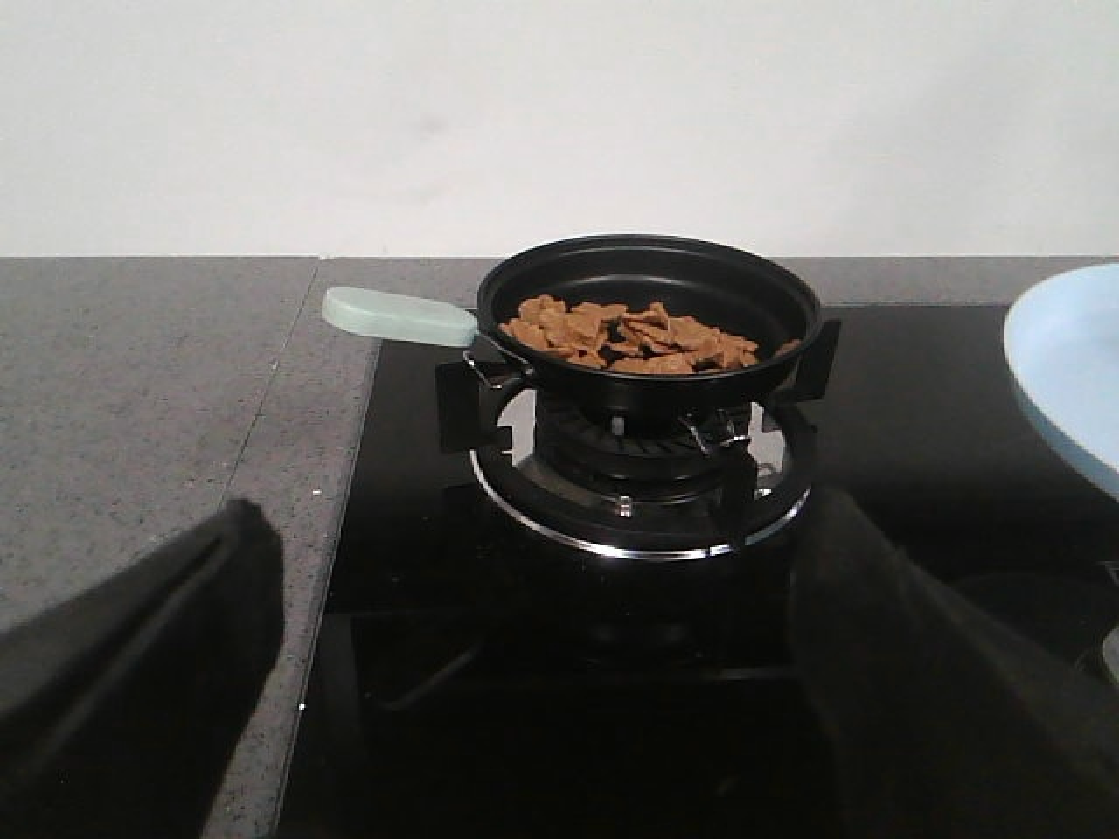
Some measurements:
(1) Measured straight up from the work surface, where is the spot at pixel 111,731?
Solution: 20.7 cm.
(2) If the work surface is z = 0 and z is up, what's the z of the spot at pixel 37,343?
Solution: 0.0 cm.
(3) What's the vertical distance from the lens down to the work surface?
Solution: 27.0 cm.
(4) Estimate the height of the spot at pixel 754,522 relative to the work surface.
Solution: 1.6 cm.
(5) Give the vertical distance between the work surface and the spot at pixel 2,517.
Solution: 0.0 cm.
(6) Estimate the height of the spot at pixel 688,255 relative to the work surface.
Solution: 8.4 cm.
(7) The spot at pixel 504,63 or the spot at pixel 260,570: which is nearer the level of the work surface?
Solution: The spot at pixel 504,63.
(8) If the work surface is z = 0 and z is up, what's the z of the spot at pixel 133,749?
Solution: 20.3 cm.
